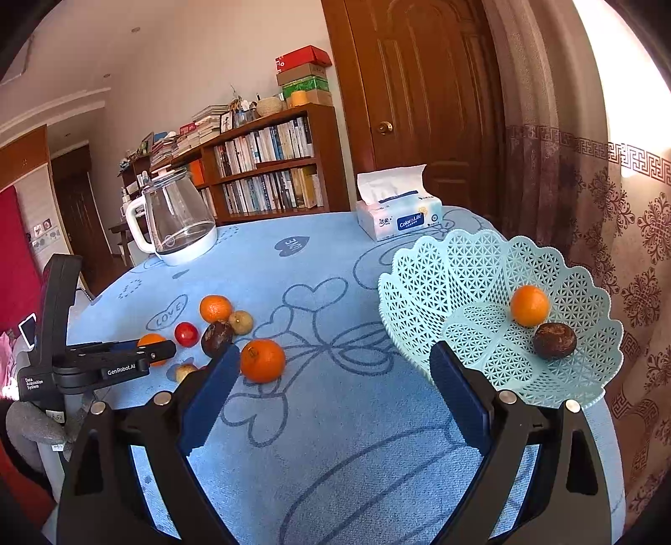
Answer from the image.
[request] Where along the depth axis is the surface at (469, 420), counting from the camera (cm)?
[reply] about 6.7 centimetres
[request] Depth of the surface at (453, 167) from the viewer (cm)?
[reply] about 105.4 centimetres
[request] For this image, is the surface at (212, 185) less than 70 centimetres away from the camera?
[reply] nope
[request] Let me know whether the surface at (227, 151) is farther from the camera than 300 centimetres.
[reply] nope
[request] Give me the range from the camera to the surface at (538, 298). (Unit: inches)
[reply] about 6.7 inches
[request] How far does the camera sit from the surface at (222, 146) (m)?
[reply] about 1.339 metres
